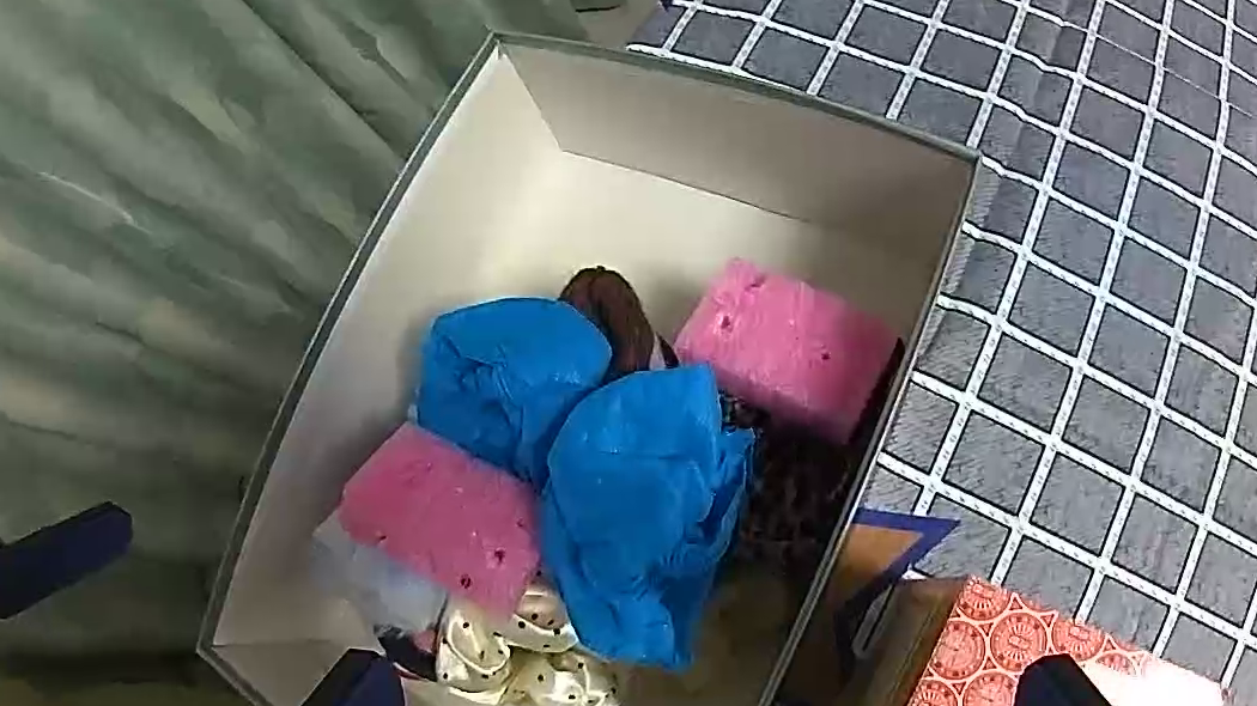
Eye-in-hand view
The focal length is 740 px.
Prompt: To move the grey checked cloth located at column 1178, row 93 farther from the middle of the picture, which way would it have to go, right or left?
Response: right

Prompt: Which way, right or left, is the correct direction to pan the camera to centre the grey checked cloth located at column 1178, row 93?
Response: right

